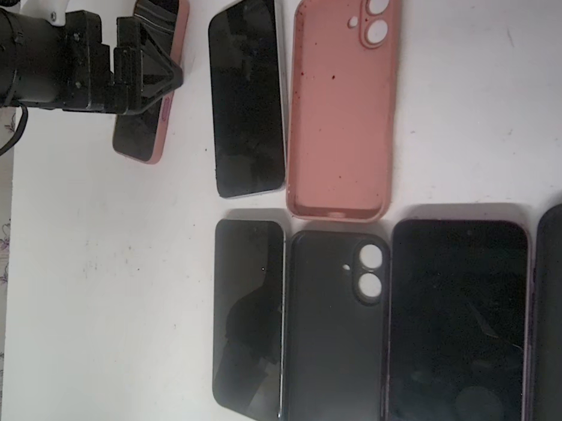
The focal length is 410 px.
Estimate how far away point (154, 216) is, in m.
0.407
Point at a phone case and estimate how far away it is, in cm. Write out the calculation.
Position in the image: (341, 68)
Edge pixels: (292, 91), (394, 96)
Size in pixels = √((394 - 292)² + (96 - 91)²) = 102 px
Physical size ≈ 7.6 cm
Depth = focal length × physical size / size in pixels = 410 × 7.6 / 102 = 30.5 cm
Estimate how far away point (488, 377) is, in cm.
22.2
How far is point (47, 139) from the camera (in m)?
0.547
